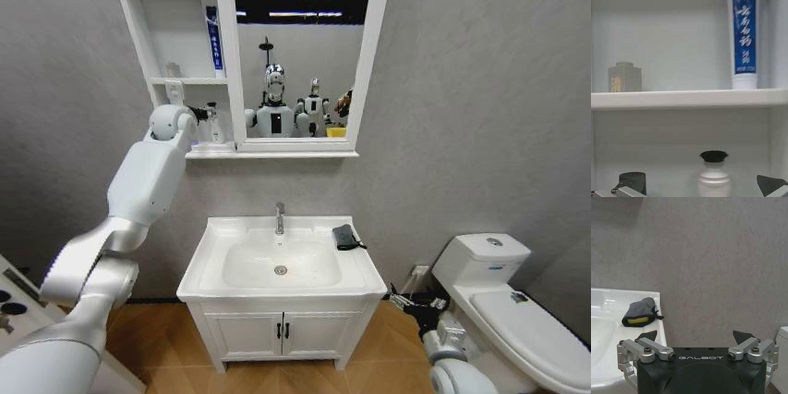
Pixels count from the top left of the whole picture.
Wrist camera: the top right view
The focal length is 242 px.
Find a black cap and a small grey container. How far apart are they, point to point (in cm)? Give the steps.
Black cap: pixel (713, 156), depth ≈ 29.8 cm
Small grey container: pixel (625, 78), depth ≈ 30.5 cm
Offset in the image plane ≈ 14.9 cm
Depth offset = 30.5 - 29.8 = 0.7 cm
Straight-line distance = √(offset in the image plane² + depth offset²) = √(14.9² + 0.7²) = 14.9 cm
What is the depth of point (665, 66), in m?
0.361
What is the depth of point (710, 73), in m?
0.357
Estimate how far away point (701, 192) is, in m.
0.303
